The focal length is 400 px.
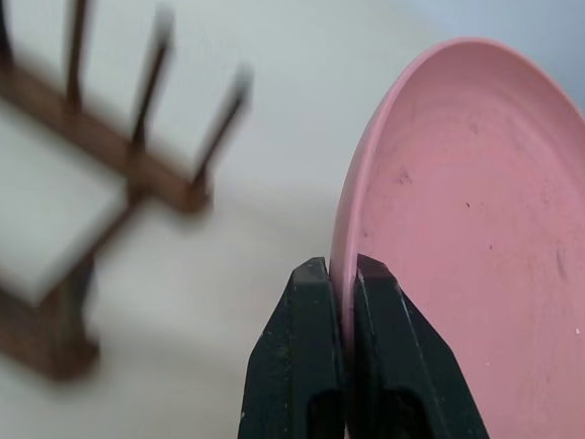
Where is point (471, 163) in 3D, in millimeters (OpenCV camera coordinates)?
(72, -23, 161)

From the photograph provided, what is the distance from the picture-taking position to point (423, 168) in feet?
0.476

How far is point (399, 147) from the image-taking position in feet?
0.444

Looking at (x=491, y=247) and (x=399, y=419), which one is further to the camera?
(x=491, y=247)

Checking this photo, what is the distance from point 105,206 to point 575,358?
0.725 feet

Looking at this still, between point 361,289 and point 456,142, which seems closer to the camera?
point 361,289

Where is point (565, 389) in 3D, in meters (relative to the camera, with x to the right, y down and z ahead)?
(0.109, 0.068, 0.157)

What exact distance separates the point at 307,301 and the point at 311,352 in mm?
10

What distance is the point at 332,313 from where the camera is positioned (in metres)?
0.071

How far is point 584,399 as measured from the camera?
159 mm

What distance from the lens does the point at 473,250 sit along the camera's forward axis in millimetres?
151

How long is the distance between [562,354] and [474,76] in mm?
119

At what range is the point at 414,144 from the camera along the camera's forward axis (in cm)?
14.2

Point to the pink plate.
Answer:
(482, 248)

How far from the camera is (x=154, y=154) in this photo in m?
0.213

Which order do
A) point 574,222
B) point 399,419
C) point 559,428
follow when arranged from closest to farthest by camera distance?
point 399,419, point 559,428, point 574,222

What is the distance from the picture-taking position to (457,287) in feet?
0.461

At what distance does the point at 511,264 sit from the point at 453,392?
0.401 ft
